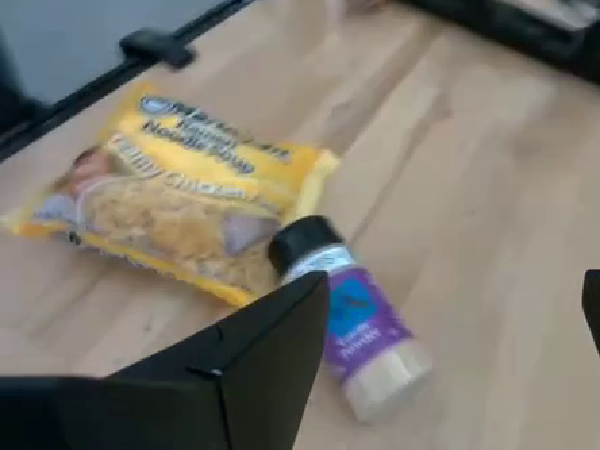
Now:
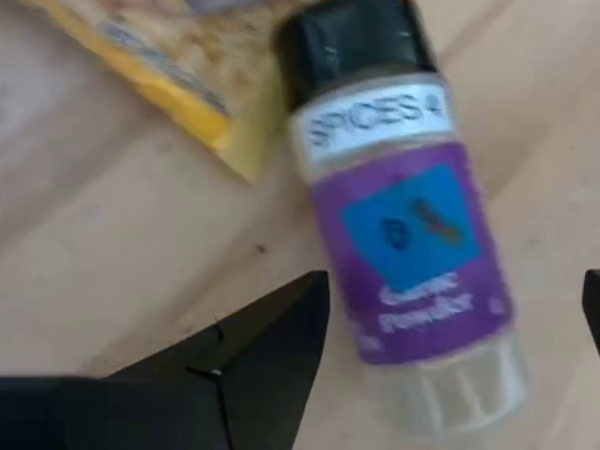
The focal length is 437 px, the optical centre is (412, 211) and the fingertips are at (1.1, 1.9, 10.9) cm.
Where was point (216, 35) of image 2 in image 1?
[241, 260]
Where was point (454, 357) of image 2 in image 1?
[375, 360]
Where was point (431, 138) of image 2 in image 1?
[343, 268]
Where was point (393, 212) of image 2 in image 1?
[334, 304]
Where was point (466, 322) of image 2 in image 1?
[380, 341]
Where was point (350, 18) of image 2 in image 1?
[297, 231]
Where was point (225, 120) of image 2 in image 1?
[251, 295]
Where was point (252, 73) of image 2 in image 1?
[260, 272]
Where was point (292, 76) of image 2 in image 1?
[278, 263]
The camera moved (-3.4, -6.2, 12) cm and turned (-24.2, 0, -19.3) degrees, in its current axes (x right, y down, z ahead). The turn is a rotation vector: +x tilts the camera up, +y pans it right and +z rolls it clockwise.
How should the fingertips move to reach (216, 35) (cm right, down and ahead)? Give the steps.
In image 1: (241, 260)
Lens distortion: small
Corrected for the turn = (241, 260) rotated by (24.2, 0, 19.3) degrees = (254, 8)
Parallax in x = 254 − 216 = 38 px
Pixels from centre = 254 − 412 = -158 px
Depth = (focal length × move right − pixels from centre × move ahead) ÷ parallax = (437 × (-3.4) − (-158) × 12) ÷ 38 = (-1485.8 − (-1896)) ÷ 38 = 410.2 ÷ 38 = 10.8 cm
Right of the camera = (x − centre x) × depth ÷ focal length = (216 − 412) × 10.8 ÷ 437 = -4.8 cm
Down from the camera = (y − centre y) × depth ÷ focal length = (35 − 211) × 10.8 ÷ 437 = -4.3 cm
Offset = (right, down, depth) − fingertips = (-4.8, -4.3, 10.8) − (1.1, 1.9, 10.9) = (-5.9, -6.2, -0.1) cm
Is that point where the fingertips would close? no
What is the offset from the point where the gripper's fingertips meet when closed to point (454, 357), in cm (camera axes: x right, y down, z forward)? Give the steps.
In image 1: (375, 360)
Lens distortion: small
Corrected for the turn = (375, 360) rotated by (24.2, 0, 19.3) degrees = (362, 154)
Parallax in y = 154 − 357 = -203 px
Pixels from centre = 154 − 211 = -57 px
Depth = (focal length × move down − pixels from centre × move ahead) ÷ parallax = (437 × (-6.2) − (-57) × 12) ÷ (-203) = (-2709.4 − (-684)) ÷ (-203) = -2025.4 ÷ (-203) = 10.0 cm
Right of the camera = (x − centre x) × depth ÷ focal length = (454 − 412) × 10.0 ÷ 437 = 1.0 cm
Down from the camera = (y − centre y) × depth ÷ focal length = (357 − 211) × 10.0 ÷ 437 = 3.3 cm
Offset = (right, down, depth) − fingertips = (1.0, 3.3, 10.0) − (1.1, 1.9, 10.9) = (-0.1, 1.4, -0.9) cm
Is that point where the fingertips would close? maybe
